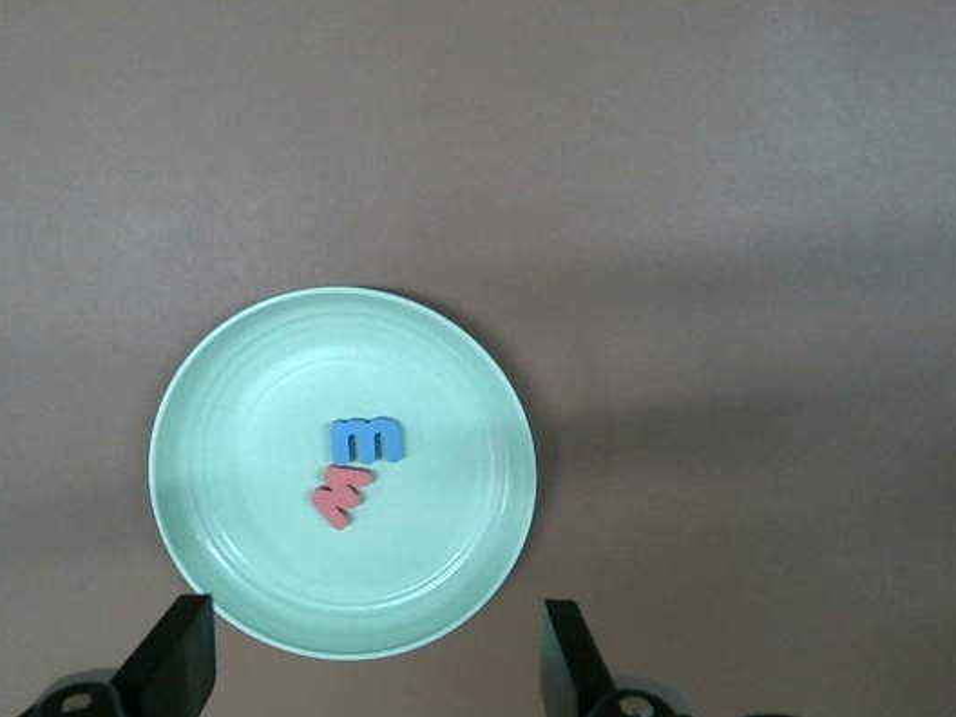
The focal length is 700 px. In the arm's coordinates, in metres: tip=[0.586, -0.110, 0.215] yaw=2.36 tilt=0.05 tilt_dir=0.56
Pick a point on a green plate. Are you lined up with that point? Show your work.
Green plate: pixel (227, 573)
Spot straight below the gripper: (408, 439)
Error right in the picture ≈ -0.102 m
Error up in the picture ≈ -0.073 m
Picture right, in the arm's axes = (cos(yaw), sin(yaw)) = (cos(2.36), sin(2.36)) = (-0.710, 0.704)
Picture up, in the arm's axes = (-sin(yaw), cos(yaw)) = (-0.704, -0.710)
Move = error right × picture right + error up × picture up = -0.102 × (-0.710, 0.704) + (-0.073) × (-0.704, -0.710) = (0.124, -0.020) m
Target = tip + move = (0.586, -0.110) + (0.124, -0.020) = (0.710, -0.130) m
Length of the move = √(0.124² + (-0.020)²) = 0.126 m
Lined up (within 0.02 m)? 0.126 ≥ 0.02, so no
